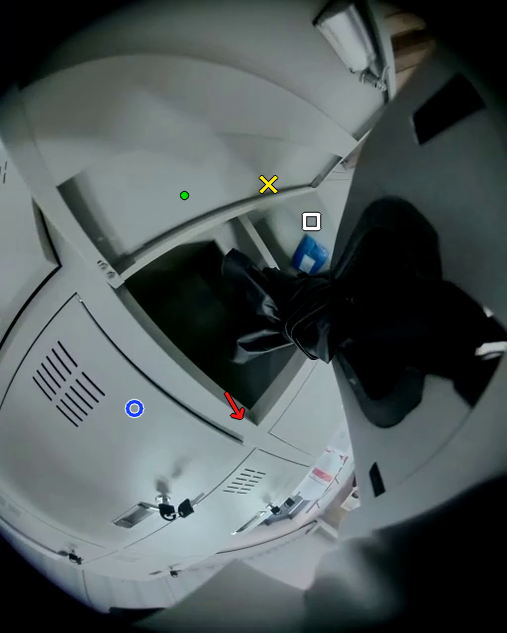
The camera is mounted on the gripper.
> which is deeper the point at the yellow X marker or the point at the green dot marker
The point at the yellow X marker
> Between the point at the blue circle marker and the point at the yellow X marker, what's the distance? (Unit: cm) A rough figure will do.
33 cm
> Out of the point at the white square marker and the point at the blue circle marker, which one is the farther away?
The point at the white square marker
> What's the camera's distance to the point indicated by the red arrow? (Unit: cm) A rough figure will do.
19 cm
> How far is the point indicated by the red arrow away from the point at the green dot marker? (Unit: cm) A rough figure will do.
27 cm
